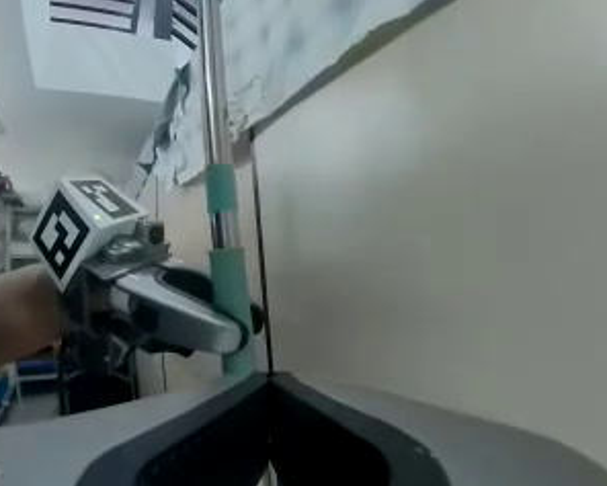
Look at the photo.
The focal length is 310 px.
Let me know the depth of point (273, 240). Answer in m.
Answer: 0.407 metres.
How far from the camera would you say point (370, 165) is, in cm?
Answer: 26.9 centimetres.
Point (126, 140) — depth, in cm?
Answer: 246.7 centimetres.
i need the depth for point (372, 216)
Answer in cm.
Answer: 27.2 centimetres.
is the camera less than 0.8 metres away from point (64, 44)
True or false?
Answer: False.
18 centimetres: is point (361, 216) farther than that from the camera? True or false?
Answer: True.
